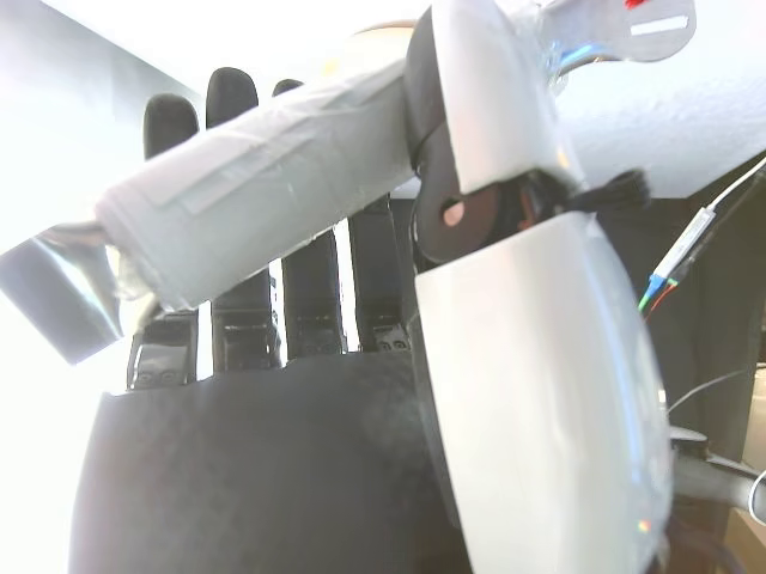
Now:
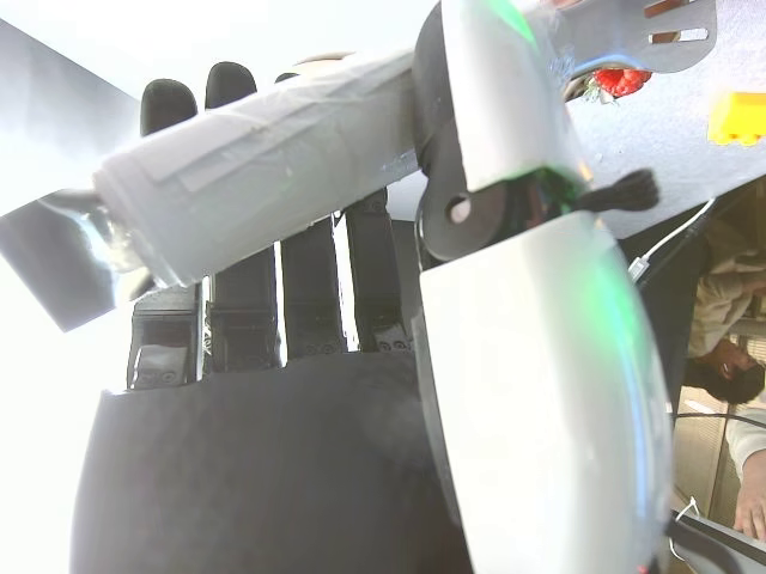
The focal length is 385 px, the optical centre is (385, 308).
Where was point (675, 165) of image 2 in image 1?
[737, 104]
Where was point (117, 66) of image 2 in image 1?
[182, 58]
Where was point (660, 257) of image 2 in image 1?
[726, 206]
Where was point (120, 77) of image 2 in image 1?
[183, 69]
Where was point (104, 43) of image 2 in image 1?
[171, 36]
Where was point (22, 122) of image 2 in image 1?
[102, 117]
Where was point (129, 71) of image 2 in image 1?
[192, 62]
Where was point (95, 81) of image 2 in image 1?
[161, 76]
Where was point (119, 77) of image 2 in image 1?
[182, 69]
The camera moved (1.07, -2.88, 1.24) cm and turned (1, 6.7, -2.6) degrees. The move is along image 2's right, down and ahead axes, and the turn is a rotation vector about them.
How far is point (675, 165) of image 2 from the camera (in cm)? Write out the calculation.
Match in image 1: (737, 104)
Lens distortion: too large to triangulate
Depth by eye ≈ 34.3 cm
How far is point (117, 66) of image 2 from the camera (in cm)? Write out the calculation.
Match in image 1: (182, 58)
Lens distortion: too large to triangulate
Depth by eye ≈ 30.6 cm
